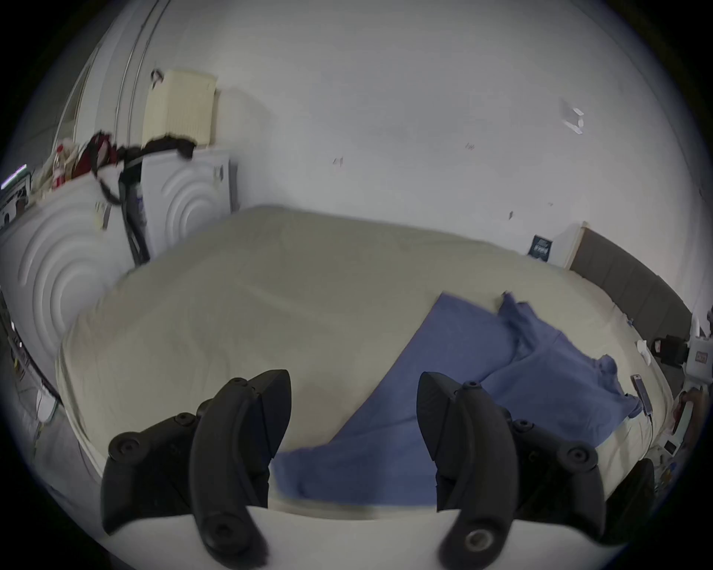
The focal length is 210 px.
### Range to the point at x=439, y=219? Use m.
approx. 1.027 meters

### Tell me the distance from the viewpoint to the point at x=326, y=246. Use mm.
approx. 630 millimeters

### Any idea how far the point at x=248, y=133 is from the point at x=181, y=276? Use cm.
approx. 99.7 centimeters

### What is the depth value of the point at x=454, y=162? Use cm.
approx. 86.3 centimeters

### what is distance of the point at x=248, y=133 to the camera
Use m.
approx. 0.893 meters

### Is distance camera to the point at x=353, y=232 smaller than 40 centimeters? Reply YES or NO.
NO

